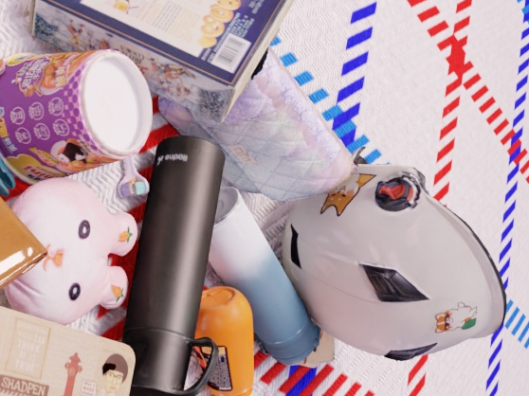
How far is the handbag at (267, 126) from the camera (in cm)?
87.3
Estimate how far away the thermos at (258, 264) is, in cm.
92.2
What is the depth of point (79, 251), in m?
0.70
